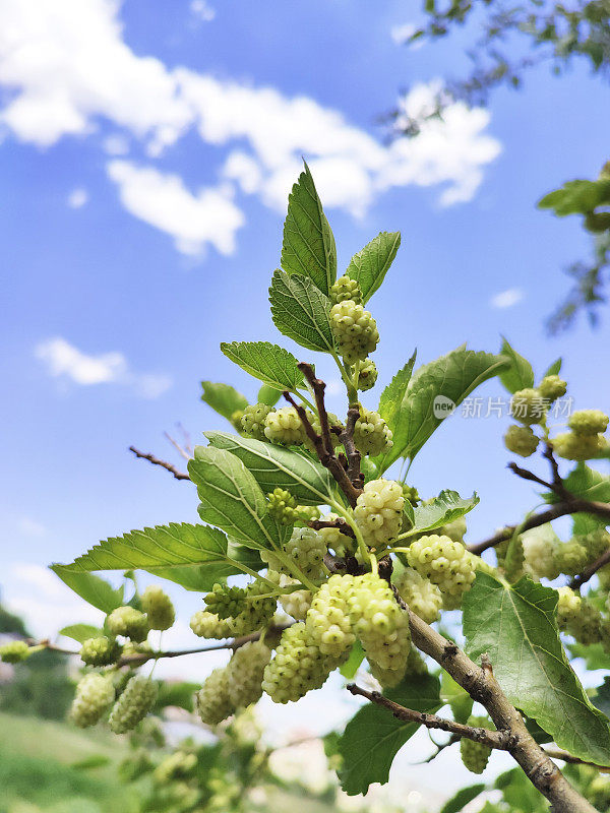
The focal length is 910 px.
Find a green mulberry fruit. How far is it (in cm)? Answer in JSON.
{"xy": [297, 666], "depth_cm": 22.0}
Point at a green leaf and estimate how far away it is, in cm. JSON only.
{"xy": [164, 555], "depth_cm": 24.2}
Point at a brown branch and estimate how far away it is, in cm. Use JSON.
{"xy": [435, 722], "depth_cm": 22.1}
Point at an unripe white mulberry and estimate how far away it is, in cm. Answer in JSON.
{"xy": [379, 622], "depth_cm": 20.0}
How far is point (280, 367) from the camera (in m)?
0.257
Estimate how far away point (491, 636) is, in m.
0.251
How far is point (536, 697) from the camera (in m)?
0.234
